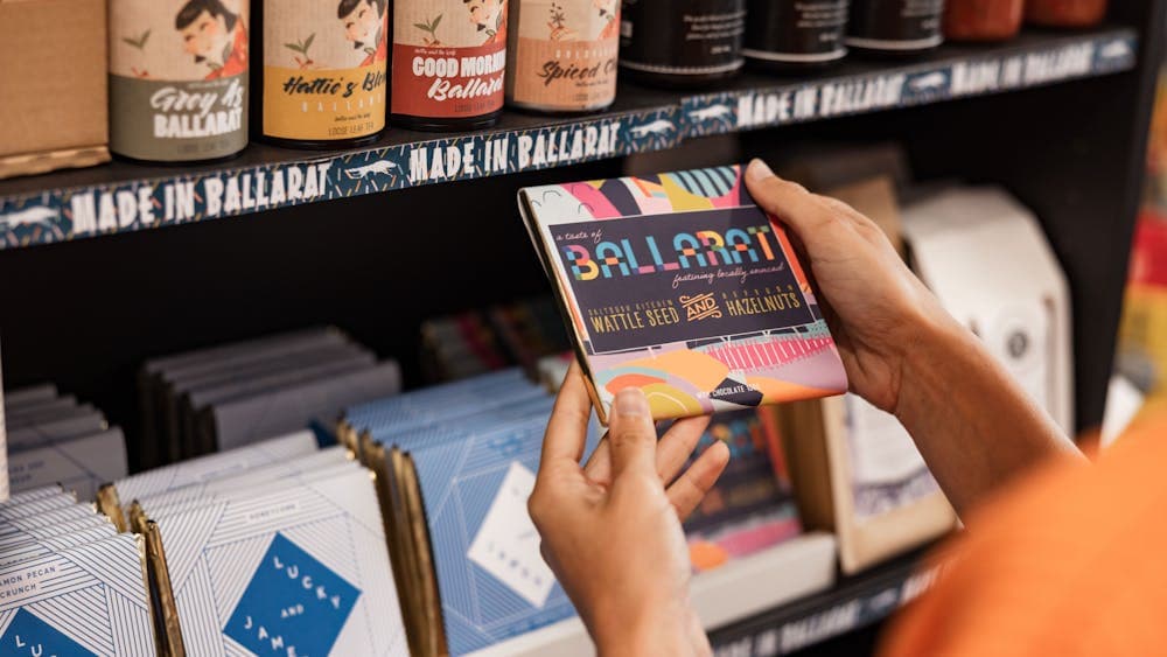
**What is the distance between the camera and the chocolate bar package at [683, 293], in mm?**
860 mm

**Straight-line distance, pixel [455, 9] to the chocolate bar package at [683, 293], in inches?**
6.4 in

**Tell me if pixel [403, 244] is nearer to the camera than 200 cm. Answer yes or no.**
Yes

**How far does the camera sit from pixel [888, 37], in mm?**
1001 mm

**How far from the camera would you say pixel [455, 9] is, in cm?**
81.7 cm

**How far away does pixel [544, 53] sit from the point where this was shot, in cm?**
86.1 cm

